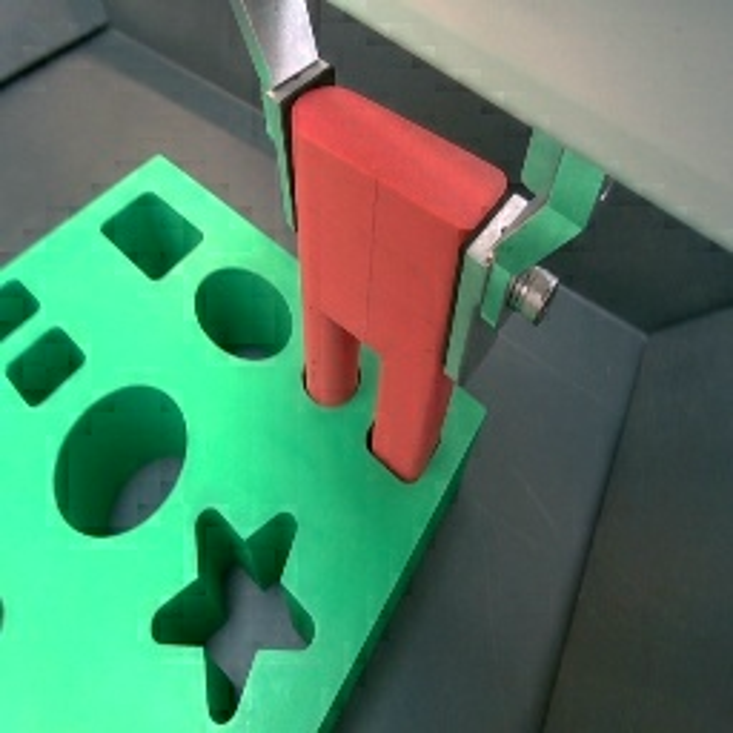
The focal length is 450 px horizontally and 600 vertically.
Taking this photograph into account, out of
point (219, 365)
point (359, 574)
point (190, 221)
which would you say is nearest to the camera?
point (359, 574)

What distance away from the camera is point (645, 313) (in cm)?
28.1

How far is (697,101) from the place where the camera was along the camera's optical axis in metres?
0.06

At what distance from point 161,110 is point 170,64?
61 mm

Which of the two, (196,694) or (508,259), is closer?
(508,259)

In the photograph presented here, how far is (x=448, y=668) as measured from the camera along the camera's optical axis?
7.76 inches

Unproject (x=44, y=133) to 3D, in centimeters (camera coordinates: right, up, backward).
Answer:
(-26.3, 14.7, -37.1)

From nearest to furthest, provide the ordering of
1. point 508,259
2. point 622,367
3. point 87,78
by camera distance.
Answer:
point 508,259
point 622,367
point 87,78

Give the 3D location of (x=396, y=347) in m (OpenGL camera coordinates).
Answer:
(0.012, 0.004, -0.143)

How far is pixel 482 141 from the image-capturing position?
11.42 inches

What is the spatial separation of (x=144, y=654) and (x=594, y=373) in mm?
260

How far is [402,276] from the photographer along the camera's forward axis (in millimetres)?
126

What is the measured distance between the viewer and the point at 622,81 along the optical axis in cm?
6.2

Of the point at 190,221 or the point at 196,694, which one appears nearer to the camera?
the point at 196,694

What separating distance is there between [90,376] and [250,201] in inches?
6.76

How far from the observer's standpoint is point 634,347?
284 mm

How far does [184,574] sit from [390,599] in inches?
3.08

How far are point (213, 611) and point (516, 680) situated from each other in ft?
0.44

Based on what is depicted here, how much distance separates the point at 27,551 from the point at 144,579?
0.05 m

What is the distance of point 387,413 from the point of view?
0.17m

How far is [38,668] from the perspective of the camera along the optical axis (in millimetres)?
147

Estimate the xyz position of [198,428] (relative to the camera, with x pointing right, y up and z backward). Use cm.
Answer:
(-6.9, -2.0, -19.2)

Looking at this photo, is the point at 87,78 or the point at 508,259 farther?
the point at 87,78
